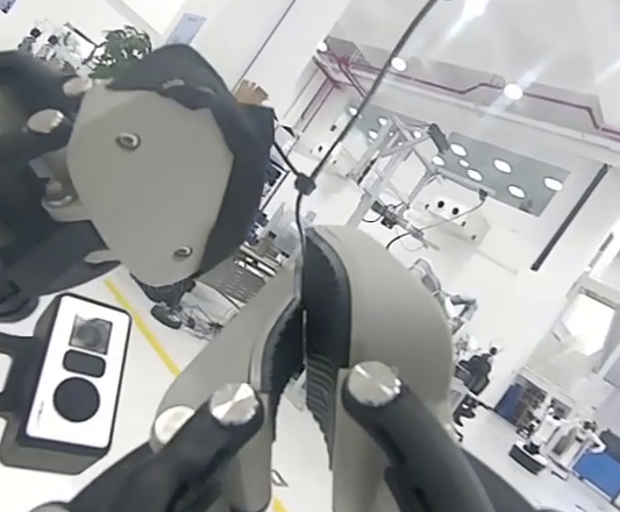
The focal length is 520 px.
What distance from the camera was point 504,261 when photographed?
12265 millimetres

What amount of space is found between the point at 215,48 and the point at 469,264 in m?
8.593

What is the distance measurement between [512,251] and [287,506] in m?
11.016

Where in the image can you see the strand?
(378, 80)

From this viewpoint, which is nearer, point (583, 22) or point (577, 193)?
point (583, 22)

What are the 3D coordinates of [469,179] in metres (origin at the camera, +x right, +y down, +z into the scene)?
(3.893, -1.853, 12.783)

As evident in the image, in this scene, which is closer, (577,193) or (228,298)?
(228,298)

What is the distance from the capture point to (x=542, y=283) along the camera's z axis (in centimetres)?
1193.4

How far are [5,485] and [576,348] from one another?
1304.6cm

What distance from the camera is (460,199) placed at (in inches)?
492.71

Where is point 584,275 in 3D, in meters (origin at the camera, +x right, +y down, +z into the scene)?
(6.344, 0.458, 12.060)

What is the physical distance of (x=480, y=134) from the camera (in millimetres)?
12573

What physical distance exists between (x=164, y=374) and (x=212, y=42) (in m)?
4.260

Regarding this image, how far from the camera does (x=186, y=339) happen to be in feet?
12.504

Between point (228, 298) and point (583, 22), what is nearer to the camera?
point (228, 298)

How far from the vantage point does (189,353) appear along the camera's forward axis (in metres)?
3.540

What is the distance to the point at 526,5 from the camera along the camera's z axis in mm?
10390

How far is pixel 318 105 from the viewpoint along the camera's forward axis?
12099 millimetres
